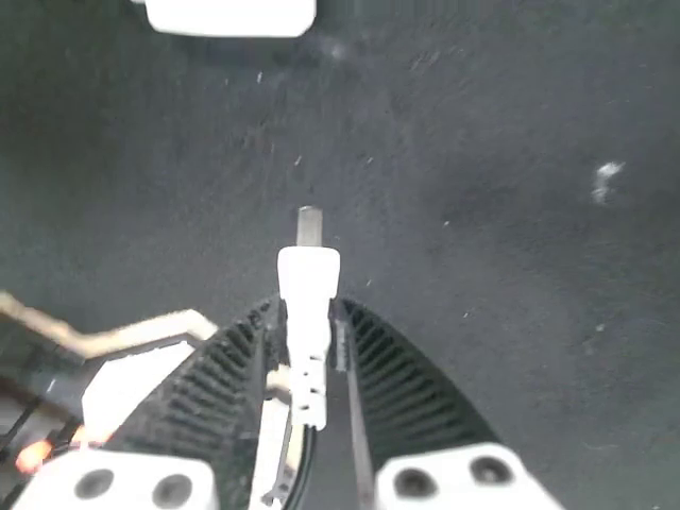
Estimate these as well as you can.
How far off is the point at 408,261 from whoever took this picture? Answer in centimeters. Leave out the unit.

20.0

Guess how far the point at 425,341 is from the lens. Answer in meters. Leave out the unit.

0.220

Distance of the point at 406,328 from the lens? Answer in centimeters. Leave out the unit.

21.7

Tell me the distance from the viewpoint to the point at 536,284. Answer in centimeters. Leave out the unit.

20.1

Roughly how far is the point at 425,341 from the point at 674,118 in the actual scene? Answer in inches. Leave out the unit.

5.0

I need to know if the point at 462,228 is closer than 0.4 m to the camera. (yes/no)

yes

